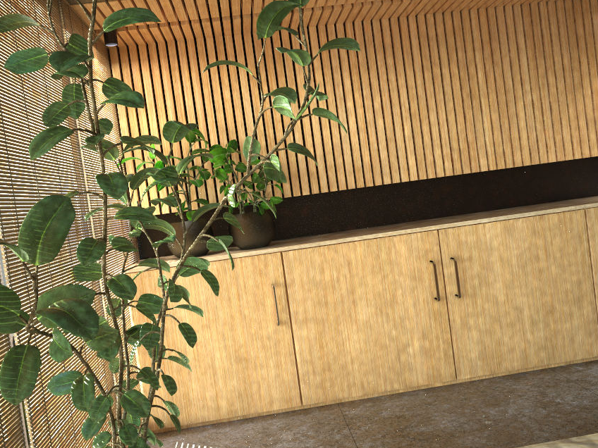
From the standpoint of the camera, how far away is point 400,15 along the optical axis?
5.35 metres

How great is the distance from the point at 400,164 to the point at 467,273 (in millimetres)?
1148

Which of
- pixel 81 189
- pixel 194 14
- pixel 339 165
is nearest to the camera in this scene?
pixel 81 189

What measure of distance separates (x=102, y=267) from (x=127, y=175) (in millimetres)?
1364

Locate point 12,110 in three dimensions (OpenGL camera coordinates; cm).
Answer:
(-128, 51, -281)

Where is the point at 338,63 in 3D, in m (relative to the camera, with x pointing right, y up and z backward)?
(0.34, 1.38, -5.37)

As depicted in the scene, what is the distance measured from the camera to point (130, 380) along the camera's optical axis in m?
3.09

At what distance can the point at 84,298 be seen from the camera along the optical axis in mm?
2156

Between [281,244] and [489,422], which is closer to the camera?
[489,422]

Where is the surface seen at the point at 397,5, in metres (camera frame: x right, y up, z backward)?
(0.79, 1.77, -5.01)

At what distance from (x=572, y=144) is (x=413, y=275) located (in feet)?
6.74

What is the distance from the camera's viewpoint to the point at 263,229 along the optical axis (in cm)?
490

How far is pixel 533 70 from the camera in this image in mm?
5507

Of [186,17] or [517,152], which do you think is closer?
[186,17]

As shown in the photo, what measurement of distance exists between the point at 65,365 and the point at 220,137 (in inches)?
106

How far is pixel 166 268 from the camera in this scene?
146 inches

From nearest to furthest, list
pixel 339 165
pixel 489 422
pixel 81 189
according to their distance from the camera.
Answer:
pixel 81 189 < pixel 489 422 < pixel 339 165

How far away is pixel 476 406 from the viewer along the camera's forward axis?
440cm

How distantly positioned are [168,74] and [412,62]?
7.08ft

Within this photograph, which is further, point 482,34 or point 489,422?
point 482,34

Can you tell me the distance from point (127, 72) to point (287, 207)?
1.77m

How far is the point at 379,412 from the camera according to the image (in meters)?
4.56

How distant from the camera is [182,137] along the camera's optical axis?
3.25 meters
